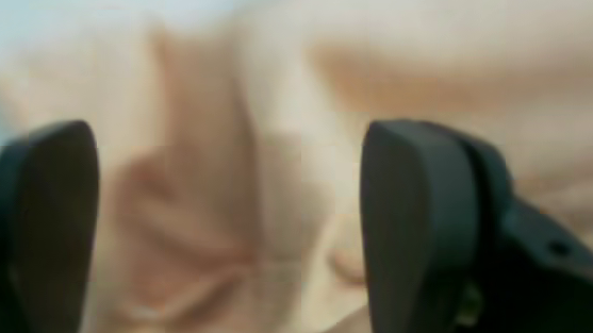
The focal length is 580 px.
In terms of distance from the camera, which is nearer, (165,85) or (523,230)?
(523,230)

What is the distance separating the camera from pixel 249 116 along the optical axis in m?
0.179

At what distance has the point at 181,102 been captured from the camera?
183mm

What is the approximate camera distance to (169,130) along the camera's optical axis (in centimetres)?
18.5

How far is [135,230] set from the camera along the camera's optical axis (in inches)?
7.55

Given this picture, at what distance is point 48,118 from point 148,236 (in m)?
0.052

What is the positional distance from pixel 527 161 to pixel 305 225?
6.7cm

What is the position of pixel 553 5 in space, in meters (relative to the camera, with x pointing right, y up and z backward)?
(0.068, 0.043, -0.164)

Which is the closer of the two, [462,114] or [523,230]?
[523,230]

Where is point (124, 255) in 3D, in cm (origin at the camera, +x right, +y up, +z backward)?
(-6.0, -3.1, -19.3)

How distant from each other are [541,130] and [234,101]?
0.294 ft

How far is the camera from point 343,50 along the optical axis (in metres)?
0.173

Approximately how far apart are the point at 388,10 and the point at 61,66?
0.343ft

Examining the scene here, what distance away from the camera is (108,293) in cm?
19.6

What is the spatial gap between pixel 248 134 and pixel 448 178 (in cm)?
10.4

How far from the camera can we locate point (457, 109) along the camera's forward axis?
0.573 feet

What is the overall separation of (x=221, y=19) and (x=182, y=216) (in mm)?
64

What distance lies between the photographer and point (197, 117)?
183 millimetres

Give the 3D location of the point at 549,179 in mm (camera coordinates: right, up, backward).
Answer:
(73, -4, -175)

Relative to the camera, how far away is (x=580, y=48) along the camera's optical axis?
0.166 meters

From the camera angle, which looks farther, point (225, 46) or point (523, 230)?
point (225, 46)
